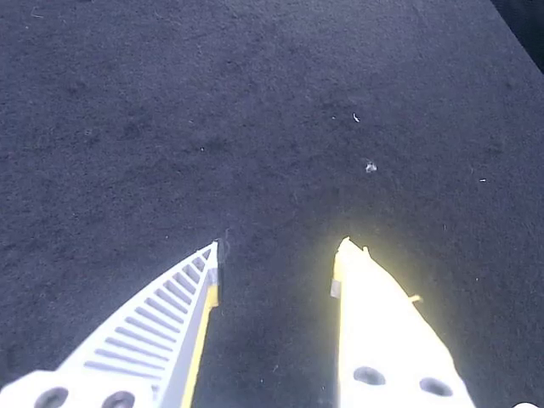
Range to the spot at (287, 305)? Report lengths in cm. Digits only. 21.7
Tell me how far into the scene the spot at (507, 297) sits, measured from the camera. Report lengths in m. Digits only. 0.270
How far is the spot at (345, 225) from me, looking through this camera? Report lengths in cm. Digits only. 24.6
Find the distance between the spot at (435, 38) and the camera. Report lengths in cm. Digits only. 33.9
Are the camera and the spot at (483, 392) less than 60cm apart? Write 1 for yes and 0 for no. 1
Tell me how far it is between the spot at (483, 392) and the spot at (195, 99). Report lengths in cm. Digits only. 25.4
